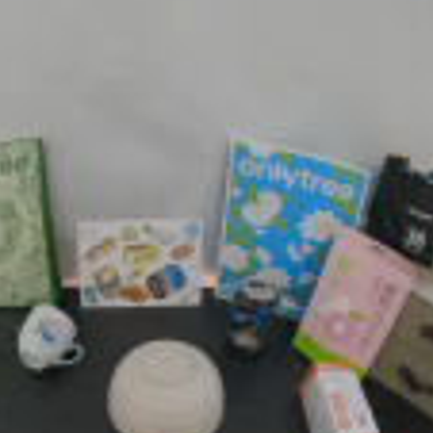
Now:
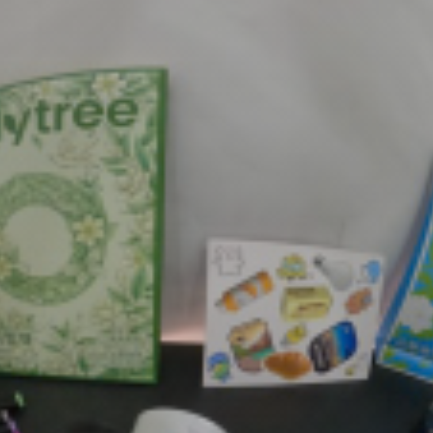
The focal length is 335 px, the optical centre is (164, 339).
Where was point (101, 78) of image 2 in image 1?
[10, 147]
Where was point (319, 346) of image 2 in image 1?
[155, 281]
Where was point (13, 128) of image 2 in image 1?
out of view
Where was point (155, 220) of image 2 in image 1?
[42, 216]
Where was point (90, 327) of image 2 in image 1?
[16, 275]
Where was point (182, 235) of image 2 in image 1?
[64, 221]
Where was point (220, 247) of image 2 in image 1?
[84, 226]
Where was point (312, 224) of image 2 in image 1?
[139, 206]
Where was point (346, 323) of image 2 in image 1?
[174, 266]
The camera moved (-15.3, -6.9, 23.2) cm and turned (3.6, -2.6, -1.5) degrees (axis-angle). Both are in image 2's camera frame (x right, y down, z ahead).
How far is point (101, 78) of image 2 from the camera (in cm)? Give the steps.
In image 1: (10, 147)
Lens distortion: too large to triangulate
Depth by eye ≈ 18.5 cm
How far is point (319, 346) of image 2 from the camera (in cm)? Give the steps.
In image 1: (155, 281)
Lens distortion: too large to triangulate
Depth by eye ≈ 33.0 cm
